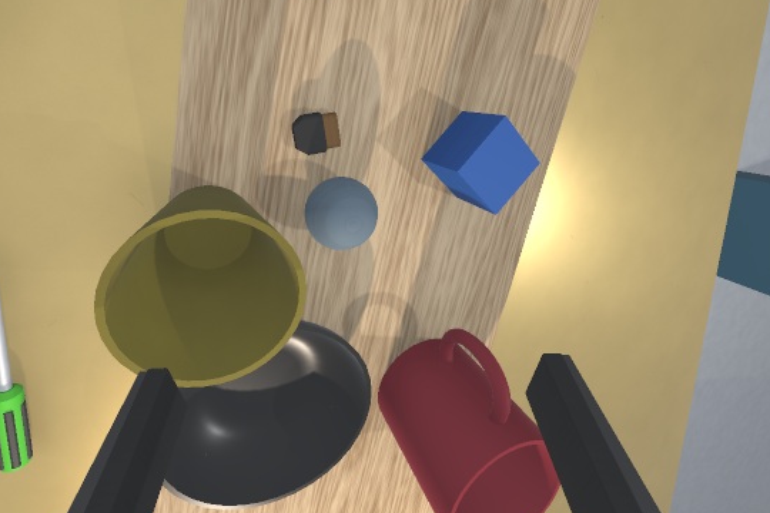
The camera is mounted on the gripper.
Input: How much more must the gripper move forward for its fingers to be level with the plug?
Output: 5.5 inches
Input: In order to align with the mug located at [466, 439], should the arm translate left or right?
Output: Right
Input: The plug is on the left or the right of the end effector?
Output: Left
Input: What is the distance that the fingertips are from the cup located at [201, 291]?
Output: 4.8 inches
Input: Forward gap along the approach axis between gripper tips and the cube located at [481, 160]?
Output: 5.2 inches
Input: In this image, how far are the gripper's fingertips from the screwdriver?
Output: 8.0 inches
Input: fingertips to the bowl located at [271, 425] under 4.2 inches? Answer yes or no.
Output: No
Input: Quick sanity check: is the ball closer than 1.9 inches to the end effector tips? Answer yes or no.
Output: No
